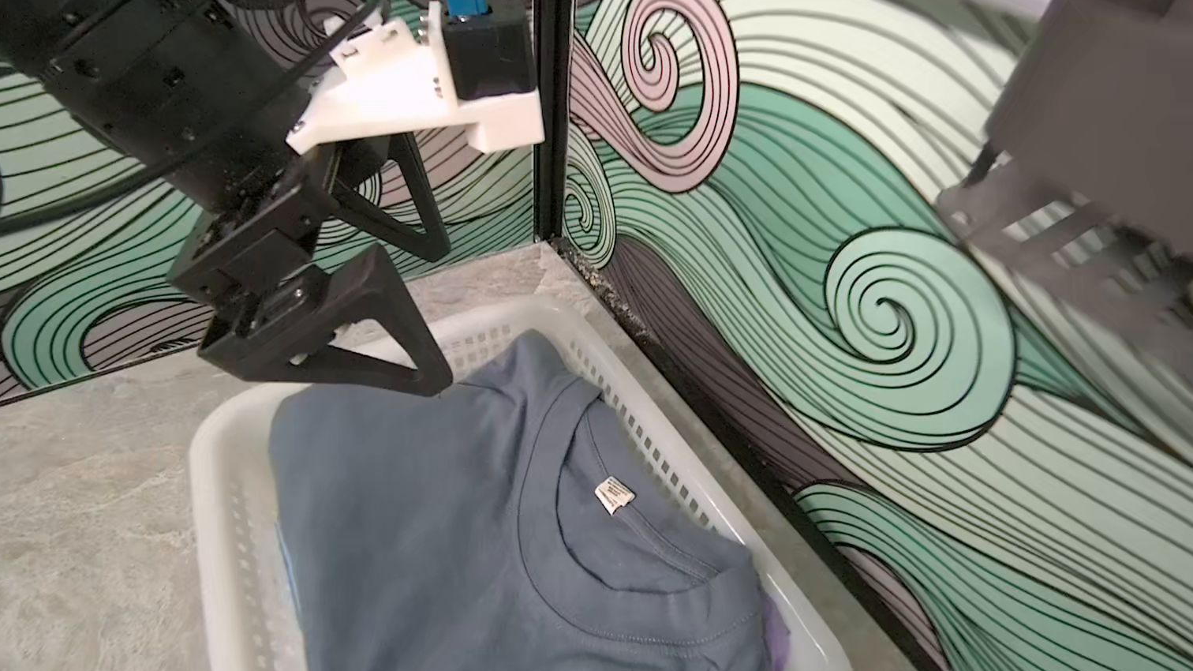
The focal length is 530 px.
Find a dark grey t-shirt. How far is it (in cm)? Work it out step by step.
Location: (554, 631)
Opposite edges: (301, 621), (722, 538)
Span in pixels = √((722 - 301)² + (621 - 538)²) = 429 px
True span ≈ 27.1 cm
Depth = focal length · true span / span in pixels = 530 · 27.1 / 429 = 33.5 cm
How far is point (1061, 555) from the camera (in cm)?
33.2
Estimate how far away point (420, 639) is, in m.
0.32
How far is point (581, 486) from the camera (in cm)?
38.7
